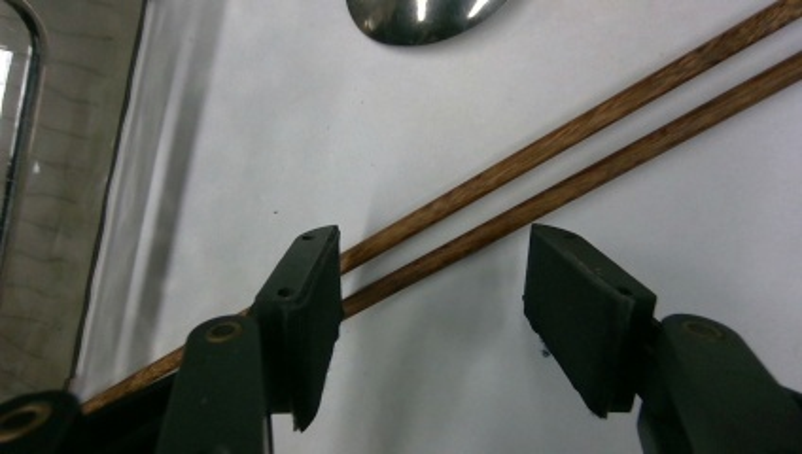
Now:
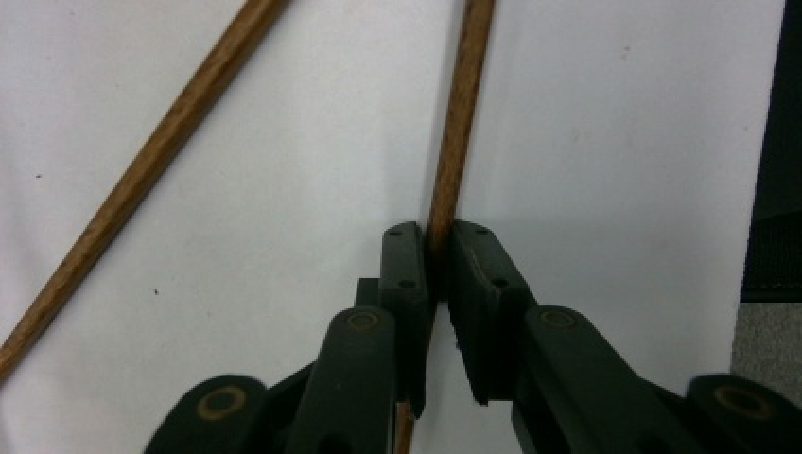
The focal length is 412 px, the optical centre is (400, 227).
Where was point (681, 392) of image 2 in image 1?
out of view
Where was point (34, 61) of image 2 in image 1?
[317, 127]
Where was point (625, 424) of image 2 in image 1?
on the gripper
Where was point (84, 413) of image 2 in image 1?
hidden
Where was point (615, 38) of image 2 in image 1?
out of view
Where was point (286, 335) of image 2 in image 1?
[429, 415]
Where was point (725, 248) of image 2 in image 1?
out of view
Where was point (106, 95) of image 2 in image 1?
[361, 168]
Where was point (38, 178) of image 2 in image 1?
[275, 214]
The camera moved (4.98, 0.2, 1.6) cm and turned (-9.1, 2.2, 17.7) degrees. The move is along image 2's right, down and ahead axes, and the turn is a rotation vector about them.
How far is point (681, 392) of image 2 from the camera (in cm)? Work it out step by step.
In image 1: out of view, so can't triangulate
Depth ≈ 11.6 cm
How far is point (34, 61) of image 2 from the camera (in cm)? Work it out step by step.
In image 1: (317, 127)
Lens distortion: small
Without the rotation = (317, 127) rotated by (9.1, -2.2, -17.7) degrees = (258, 89)
Shift in x = 258 - 34 = 224 px
Pixels from centre = 258 - 400 = -142 px
Depth = (focal length × move right - pixels from centre × move ahead) / shift = (412 × 4.98 - (-142) × 1.6) / 224 = (2051.76 - (-227.2)) / 224 = 2278.96 / 224 = 10.2 cm
